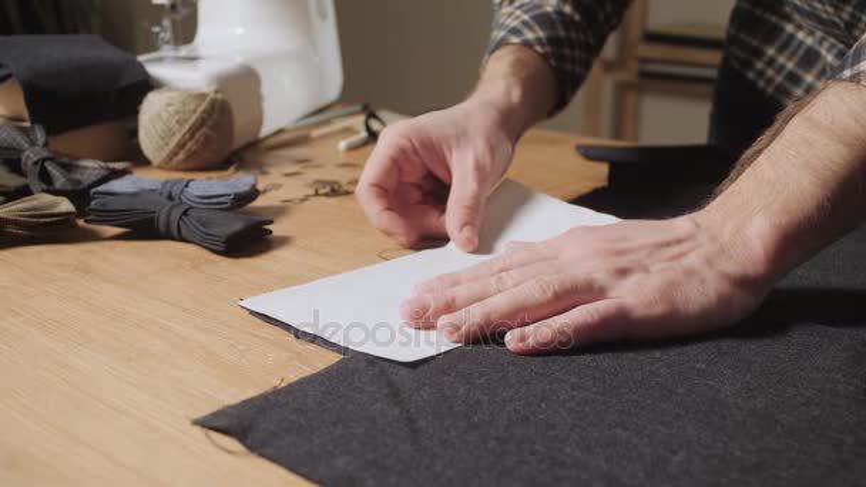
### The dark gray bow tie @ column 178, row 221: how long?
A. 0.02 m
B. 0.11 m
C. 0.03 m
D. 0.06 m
B. 0.11 m

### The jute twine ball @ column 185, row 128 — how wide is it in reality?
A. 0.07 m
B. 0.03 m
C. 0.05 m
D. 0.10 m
A. 0.07 m

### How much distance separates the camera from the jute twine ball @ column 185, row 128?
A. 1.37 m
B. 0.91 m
B. 0.91 m

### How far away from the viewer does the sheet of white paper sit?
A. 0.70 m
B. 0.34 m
A. 0.70 m

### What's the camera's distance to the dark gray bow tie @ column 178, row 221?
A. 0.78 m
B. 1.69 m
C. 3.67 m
A. 0.78 m

